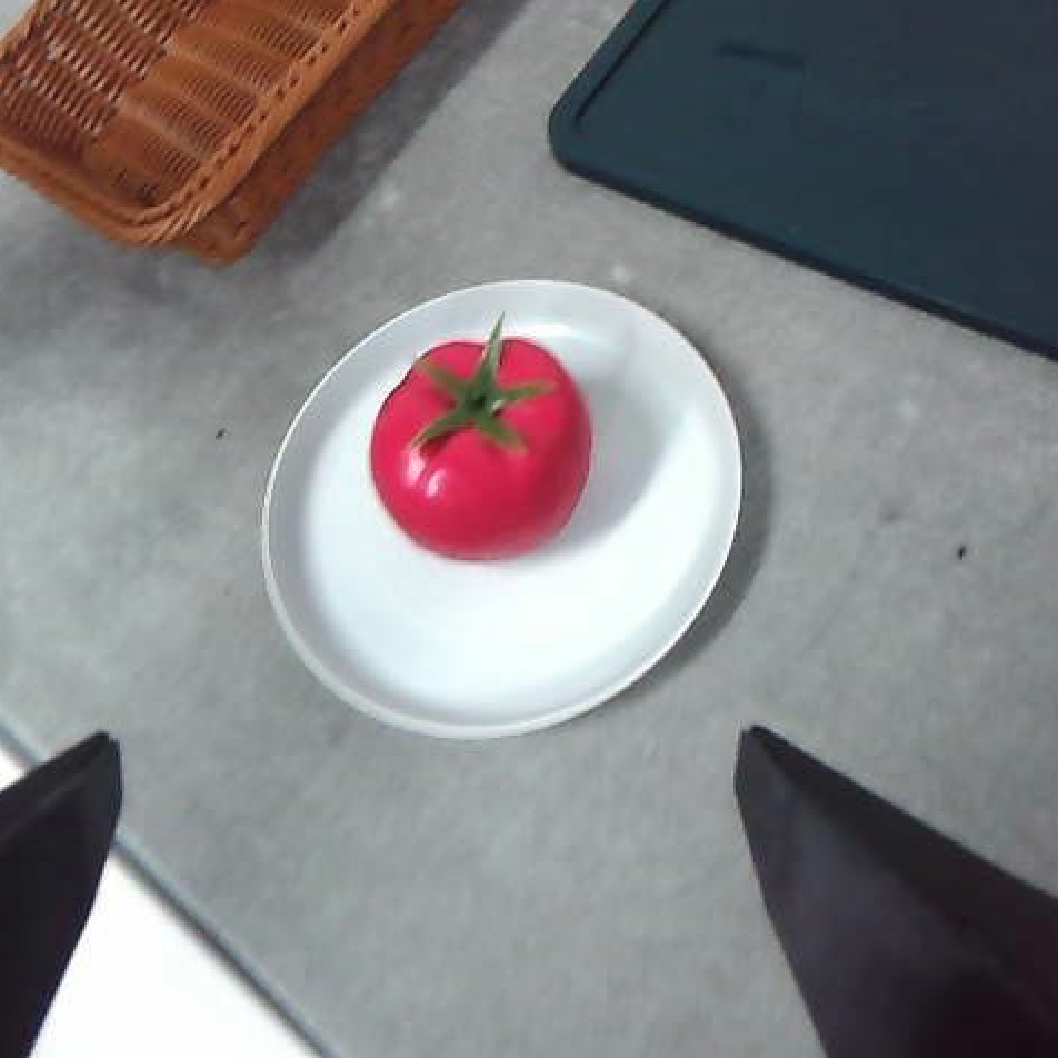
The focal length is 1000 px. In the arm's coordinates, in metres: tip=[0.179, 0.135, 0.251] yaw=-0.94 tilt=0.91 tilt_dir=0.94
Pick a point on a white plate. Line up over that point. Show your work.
White plate: at (438, 645)
Going straight down, the gripper lands at: (686, 937)
Gap right in the picture ≈ -0.079 m
Gap up in the picture ≈ 0.101 m
Picture right, in the arm's axes = (cos(yaw), sin(yaw)) = (cos(-0.94), sin(-0.94)) = (0.590, -0.808)
Picture up, in the arm's axes = (-sin(yaw), cos(yaw)) = (0.808, 0.590)
Move = gap right × picture right + gap up × picture up = -0.079 × (0.590, -0.808) + 0.101 × (0.808, 0.590) = (0.035, 0.123) m
Target = tip + move = (0.179, 0.135) + (0.035, 0.123) = (0.214, 0.258) m
Length of the move = √(0.035² + 0.123²) = 0.128 m
Lined up already (within 0.02 m)? 0.128 ≥ 0.02, so no
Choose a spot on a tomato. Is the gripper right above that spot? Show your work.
Tomato: at (483, 436)
Going straight down, the gripper lands at: (686, 937)
Gap right in the picture ≈ -0.042 m
Gap up in the picture ≈ 0.149 m
Picture right, in the arm's axes = (cos(yaw), sin(yaw)) = (cos(-0.94), sin(-0.94)) = (0.590, -0.808)
Picture up, in the arm's axes = (-sin(yaw), cos(yaw)) = (0.808, 0.590)
Move = gap right × picture right + gap up × picture up = -0.042 × (0.590, -0.808) + 0.149 × (0.808, 0.590) = (0.096, 0.122) m
Target = tip + move = (0.179, 0.135) + (0.096, 0.122) = (0.275, 0.257) m
Length of the move = √(0.096² + 0.122²) = 0.155 m
Lined up (within 0.02 m)? 0.155 ≥ 0.02, so no
